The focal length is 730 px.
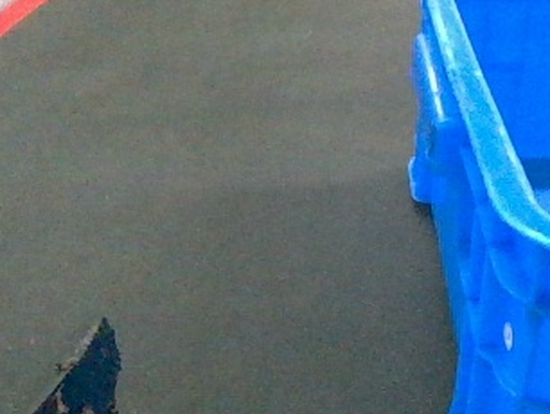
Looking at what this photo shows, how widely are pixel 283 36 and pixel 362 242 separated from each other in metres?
0.418

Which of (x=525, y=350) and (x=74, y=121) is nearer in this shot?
(x=525, y=350)

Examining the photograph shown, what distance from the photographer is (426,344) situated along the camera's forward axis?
40.4cm

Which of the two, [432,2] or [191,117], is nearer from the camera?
[432,2]

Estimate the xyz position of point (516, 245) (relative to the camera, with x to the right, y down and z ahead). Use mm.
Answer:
(80, 13, 233)

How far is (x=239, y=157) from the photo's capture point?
60.0 cm

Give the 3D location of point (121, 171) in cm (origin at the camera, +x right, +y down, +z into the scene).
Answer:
(-11.9, -2.8, 59.0)

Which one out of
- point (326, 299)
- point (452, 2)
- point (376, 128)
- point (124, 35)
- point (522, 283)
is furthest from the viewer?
point (124, 35)

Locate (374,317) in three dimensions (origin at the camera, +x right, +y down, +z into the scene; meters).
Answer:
(0.059, 0.065, 0.426)

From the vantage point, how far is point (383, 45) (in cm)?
80.5

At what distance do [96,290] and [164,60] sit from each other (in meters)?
0.388

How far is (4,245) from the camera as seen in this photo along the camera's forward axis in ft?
1.689

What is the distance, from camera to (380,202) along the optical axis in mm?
528

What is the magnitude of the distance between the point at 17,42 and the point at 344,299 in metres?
0.584

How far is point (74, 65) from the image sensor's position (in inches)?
31.16

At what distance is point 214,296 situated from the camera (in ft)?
1.487

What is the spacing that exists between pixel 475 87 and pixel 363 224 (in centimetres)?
22.1

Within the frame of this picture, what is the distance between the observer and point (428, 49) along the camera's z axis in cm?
37.7

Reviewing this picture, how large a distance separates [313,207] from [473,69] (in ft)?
0.772

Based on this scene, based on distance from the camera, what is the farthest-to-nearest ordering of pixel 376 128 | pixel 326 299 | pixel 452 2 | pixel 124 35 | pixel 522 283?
pixel 124 35, pixel 376 128, pixel 326 299, pixel 452 2, pixel 522 283

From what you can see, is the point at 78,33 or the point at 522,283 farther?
the point at 78,33

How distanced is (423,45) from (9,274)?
29.6cm

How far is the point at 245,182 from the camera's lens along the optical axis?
56.4cm
